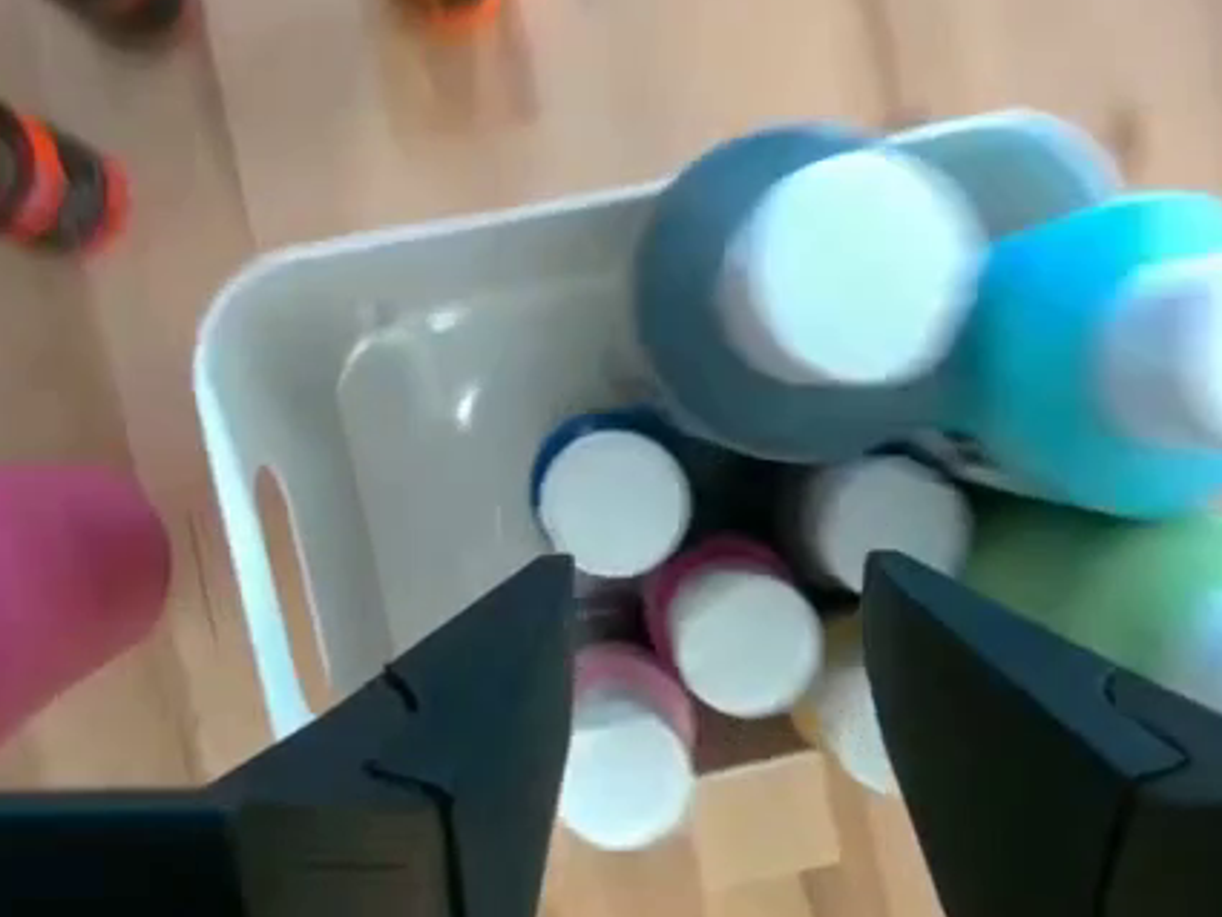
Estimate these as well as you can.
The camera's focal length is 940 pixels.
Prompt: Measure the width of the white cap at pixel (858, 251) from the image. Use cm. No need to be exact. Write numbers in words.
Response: three centimetres

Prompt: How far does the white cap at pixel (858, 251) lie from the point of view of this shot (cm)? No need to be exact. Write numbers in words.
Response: eleven centimetres

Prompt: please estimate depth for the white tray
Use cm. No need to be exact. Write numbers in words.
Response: twenty-six centimetres

